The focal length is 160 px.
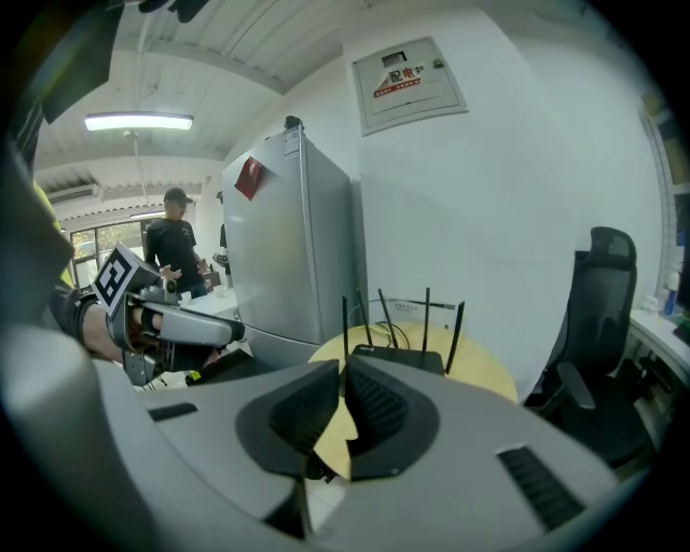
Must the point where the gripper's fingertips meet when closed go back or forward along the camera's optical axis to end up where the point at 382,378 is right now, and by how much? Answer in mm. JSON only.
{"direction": "back", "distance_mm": 30}

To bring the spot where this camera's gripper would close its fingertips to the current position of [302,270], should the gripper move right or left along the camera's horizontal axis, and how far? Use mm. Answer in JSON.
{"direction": "left", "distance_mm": 143}

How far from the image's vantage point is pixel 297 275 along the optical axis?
584mm

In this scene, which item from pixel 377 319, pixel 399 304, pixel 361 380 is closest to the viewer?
pixel 361 380

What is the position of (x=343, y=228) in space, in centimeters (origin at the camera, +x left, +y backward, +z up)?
(0.5, -86.1, 24.5)

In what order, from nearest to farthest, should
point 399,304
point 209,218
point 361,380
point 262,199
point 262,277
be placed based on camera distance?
point 361,380, point 262,199, point 262,277, point 399,304, point 209,218

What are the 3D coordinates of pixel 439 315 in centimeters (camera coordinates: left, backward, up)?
(-40.3, -62.1, -17.9)

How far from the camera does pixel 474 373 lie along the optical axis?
13.38 inches

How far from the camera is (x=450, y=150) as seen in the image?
482 millimetres

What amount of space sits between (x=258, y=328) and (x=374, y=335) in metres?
0.584

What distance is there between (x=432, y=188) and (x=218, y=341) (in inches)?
30.00

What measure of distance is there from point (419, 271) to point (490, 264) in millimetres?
285

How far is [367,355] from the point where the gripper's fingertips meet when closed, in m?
0.387

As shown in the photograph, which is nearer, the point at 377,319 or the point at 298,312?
the point at 298,312

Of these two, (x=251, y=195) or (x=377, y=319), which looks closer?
(x=251, y=195)

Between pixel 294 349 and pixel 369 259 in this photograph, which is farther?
pixel 369 259

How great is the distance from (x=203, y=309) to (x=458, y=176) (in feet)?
4.833

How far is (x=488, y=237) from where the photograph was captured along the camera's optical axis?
1.591 feet

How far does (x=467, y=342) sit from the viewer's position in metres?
0.479

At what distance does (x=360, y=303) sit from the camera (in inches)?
18.80

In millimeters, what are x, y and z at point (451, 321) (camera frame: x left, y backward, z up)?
(-447, -593, -204)

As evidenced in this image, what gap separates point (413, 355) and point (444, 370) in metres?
0.095

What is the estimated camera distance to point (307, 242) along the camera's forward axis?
0.550 metres

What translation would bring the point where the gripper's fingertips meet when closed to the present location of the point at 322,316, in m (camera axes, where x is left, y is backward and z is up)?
(0.082, -0.551, -0.127)

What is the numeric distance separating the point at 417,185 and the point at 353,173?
0.507 metres

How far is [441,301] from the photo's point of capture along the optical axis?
631 mm

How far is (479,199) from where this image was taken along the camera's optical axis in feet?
1.559
